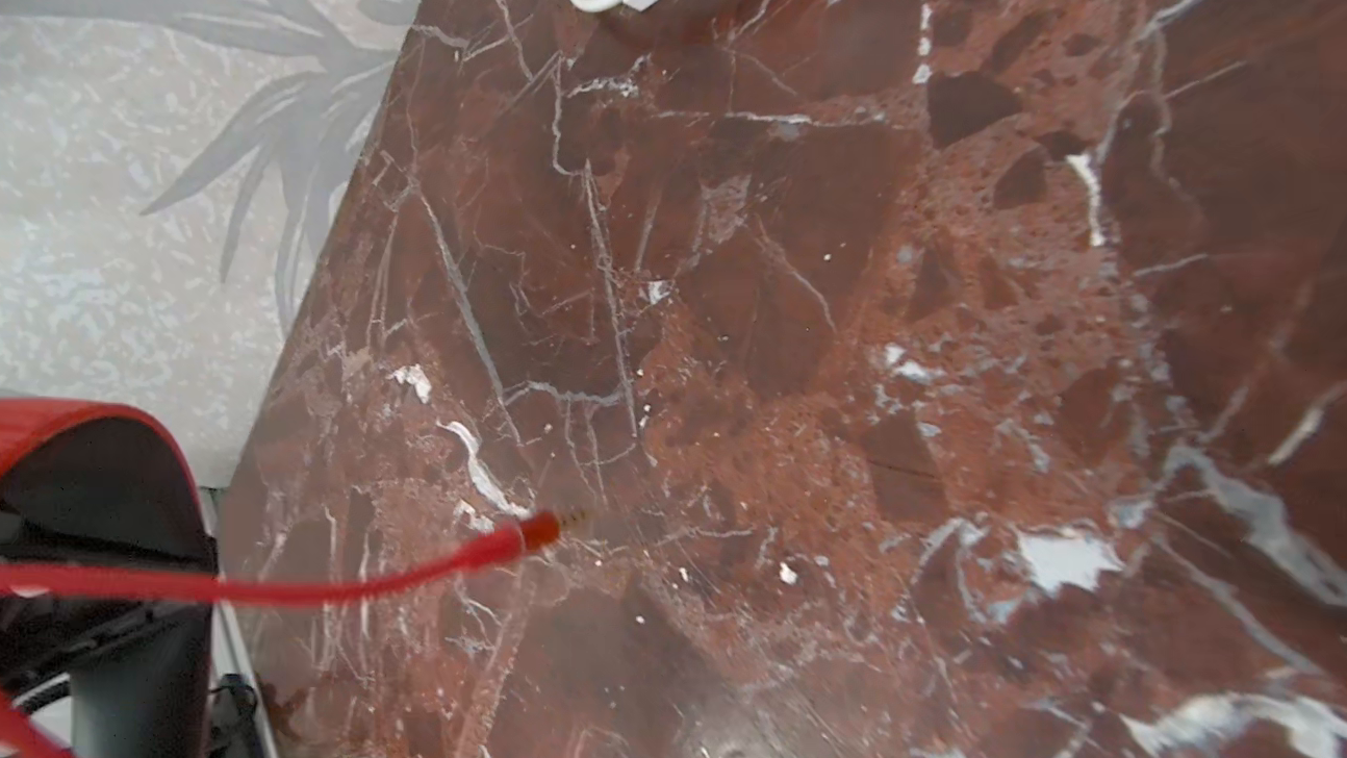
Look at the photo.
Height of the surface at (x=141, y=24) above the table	14.6 centimeters
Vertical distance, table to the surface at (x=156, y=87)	12.6 centimeters
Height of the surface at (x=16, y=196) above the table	18.1 centimeters
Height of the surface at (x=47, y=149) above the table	17.3 centimeters
